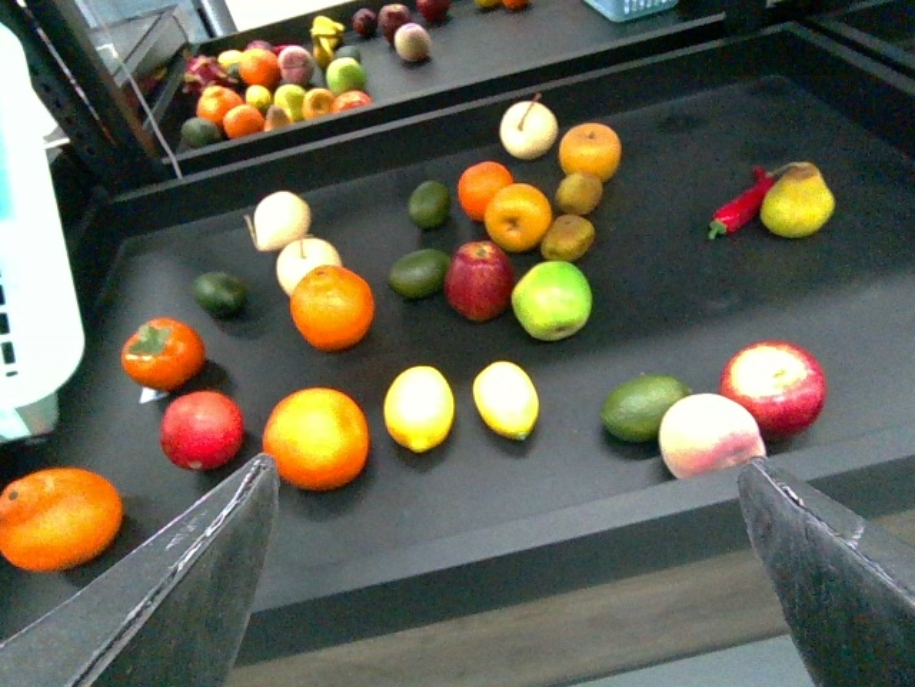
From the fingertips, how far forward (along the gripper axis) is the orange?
0.326 metres

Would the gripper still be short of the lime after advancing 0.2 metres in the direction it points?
Yes

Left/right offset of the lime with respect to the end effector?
Right by 0.155 metres

